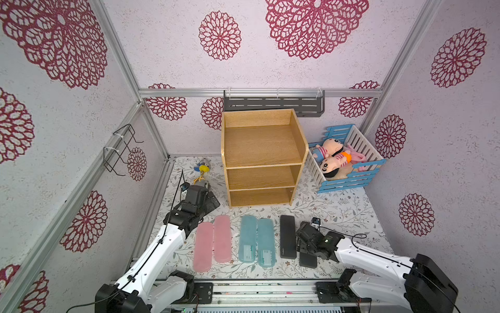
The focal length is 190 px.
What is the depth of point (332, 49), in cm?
82.3
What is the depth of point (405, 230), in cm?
84.5
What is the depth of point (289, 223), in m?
0.922
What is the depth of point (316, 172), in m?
1.069
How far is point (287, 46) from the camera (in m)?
0.814
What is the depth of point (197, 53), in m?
0.832
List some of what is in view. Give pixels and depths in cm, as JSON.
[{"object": "yellow blue toy figure", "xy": [201, 166], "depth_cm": 113.1}, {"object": "wooden three-tier shelf", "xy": [264, 153], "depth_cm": 80.5}, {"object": "aluminium base rail", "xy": [289, 295], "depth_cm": 76.0}, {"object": "blue white toy crib", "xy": [344, 158], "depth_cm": 99.7}, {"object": "pink plush toy", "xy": [356, 157], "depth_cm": 105.2}]
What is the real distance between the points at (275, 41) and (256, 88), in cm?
21.0
